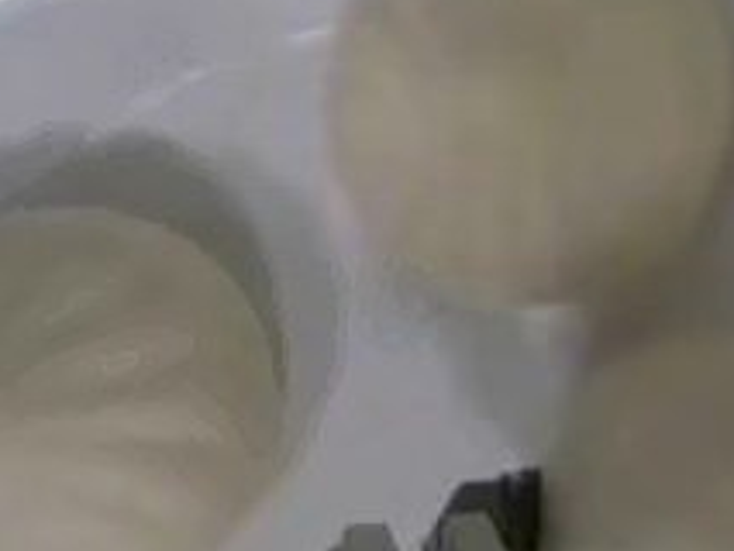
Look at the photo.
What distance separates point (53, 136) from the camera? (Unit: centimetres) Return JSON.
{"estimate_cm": 25.3}
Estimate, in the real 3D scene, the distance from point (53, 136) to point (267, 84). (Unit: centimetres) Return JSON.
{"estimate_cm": 4.4}
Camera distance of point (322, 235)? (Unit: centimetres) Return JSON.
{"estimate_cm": 24.9}
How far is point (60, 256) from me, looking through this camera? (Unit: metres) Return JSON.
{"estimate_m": 0.228}
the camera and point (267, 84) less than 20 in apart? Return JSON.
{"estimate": true}
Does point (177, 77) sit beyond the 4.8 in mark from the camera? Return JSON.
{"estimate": true}
